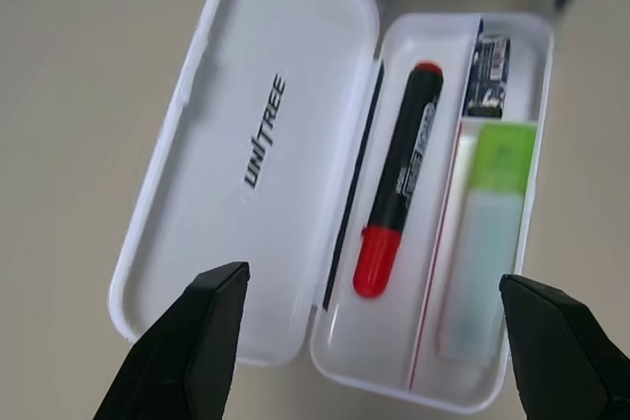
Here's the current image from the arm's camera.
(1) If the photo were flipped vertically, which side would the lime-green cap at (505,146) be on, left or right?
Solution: Right
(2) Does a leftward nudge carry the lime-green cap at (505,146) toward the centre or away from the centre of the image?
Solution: Toward the centre
